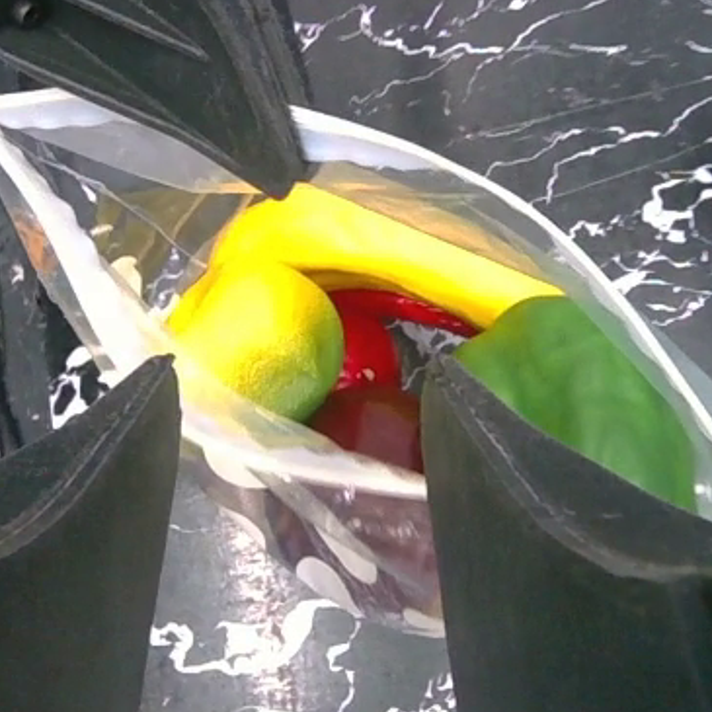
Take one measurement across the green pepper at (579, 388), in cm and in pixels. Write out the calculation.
Physical size ≈ 7.4 cm
Edges: (499, 317), (694, 489)
Size in pixels = sqrt((694 - 499)^2 + (489 - 317)^2) = 260 px
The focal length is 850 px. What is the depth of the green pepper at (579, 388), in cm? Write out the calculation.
Distance from the camera = focal length * physical size / size in pixels = 850 * 7.4 / 260 = 24.2 cm
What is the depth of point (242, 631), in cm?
38.6
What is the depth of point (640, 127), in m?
0.419
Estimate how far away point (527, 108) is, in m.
0.432
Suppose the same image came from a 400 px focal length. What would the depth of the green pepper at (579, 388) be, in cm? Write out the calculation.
Distance from the camera = focal length * physical size / size in pixels = 400 * 7.4 / 260 = 11.4 cm
